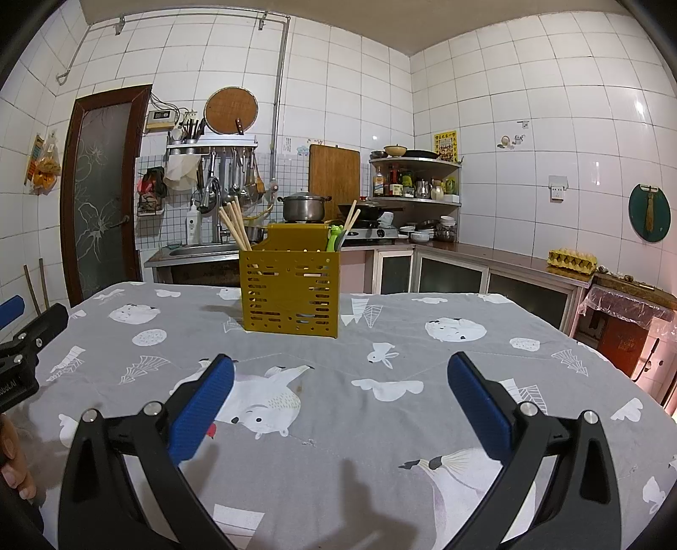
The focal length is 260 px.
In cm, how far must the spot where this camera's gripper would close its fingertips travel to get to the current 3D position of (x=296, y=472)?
11.9

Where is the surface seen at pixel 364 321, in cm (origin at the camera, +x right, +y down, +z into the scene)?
(4.4, 7.5, 44.7)

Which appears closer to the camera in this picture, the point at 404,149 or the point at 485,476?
the point at 485,476

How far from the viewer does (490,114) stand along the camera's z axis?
4.783 ft

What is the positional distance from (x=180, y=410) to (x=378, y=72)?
2.658 m

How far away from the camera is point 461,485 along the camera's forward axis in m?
0.132

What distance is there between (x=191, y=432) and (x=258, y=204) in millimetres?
1709

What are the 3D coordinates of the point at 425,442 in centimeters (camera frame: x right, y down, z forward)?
(7.4, 14.3, 18.4)

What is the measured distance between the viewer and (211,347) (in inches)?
12.94

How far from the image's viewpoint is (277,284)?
1.242 ft

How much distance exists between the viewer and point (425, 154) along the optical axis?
1800mm

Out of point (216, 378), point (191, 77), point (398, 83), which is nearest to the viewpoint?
point (216, 378)

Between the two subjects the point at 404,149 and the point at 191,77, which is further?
the point at 404,149

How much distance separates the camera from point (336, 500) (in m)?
0.132

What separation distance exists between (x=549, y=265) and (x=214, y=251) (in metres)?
1.880

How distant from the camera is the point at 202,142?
4.209 ft

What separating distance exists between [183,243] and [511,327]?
1.708 m

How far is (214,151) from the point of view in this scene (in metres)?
1.341

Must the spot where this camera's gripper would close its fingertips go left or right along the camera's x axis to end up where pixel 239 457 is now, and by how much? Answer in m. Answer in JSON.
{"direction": "left", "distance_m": 0.081}

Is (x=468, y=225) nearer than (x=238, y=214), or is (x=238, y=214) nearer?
(x=238, y=214)

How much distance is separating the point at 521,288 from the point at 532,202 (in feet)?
2.464

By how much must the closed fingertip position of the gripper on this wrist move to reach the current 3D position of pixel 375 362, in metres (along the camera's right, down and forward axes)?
(0.046, 0.072, 0.191)

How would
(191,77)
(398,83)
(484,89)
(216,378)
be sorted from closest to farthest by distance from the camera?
(216,378)
(191,77)
(484,89)
(398,83)

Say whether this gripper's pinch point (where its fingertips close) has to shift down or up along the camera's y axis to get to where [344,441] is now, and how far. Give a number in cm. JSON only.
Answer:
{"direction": "down", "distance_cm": 10.3}

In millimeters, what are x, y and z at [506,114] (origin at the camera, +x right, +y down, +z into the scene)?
(1231, -1201, 1337)

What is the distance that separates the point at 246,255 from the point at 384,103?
89.33 inches

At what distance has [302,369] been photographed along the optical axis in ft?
0.979
